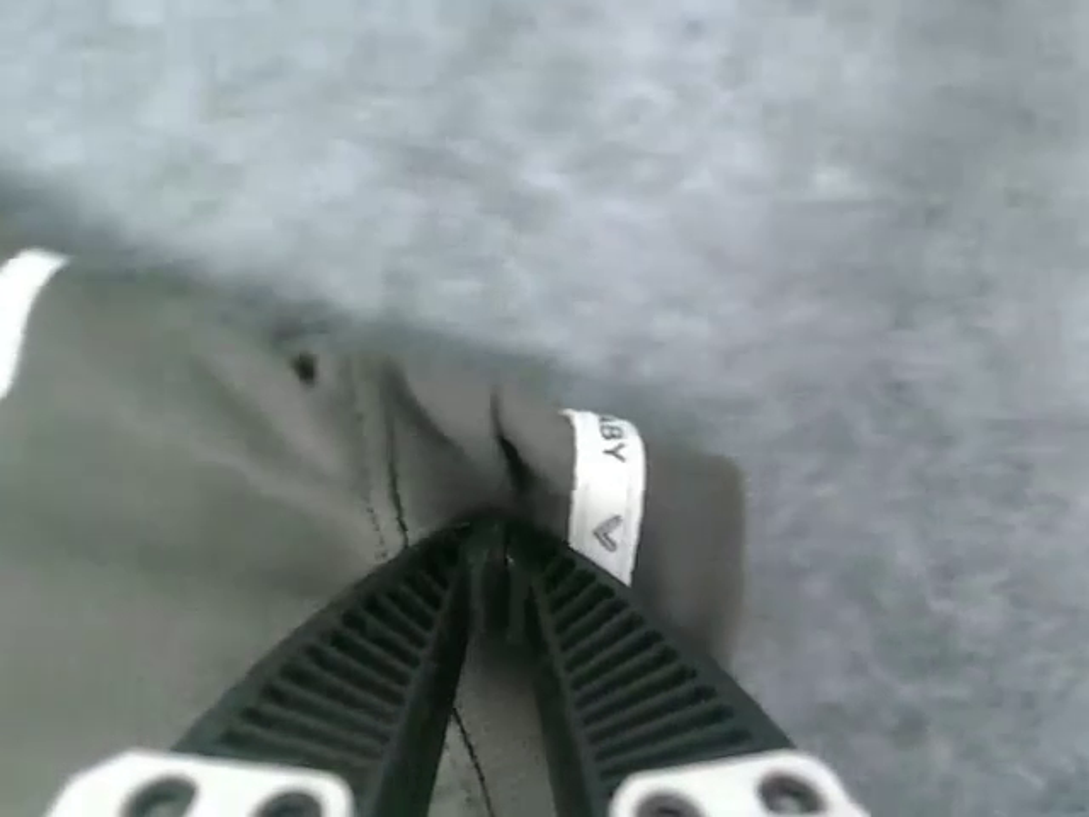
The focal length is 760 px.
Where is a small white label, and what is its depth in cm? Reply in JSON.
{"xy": [603, 485], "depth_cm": 11.5}
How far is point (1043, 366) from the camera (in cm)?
13.1
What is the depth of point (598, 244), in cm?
12.0
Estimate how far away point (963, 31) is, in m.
0.121
